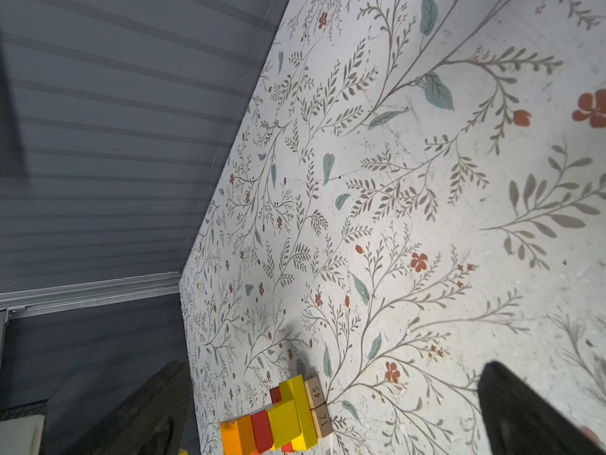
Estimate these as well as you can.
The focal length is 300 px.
Gripper needs to go left or right to reach the yellow wooden block seen at (284, 411)?
(A) right
(B) left
Answer: B
vertical offset, wrist-cam image, gripper line to the yellow wooden block seen at (284, 411)
(A) up 0.209 m
(B) down 0.209 m
Answer: B
Approach-axis distance from fingertips to the yellow wooden block seen at (284, 411), please.
(A) 0.440 m
(B) 0.114 m
(C) 0.224 m
Answer: B
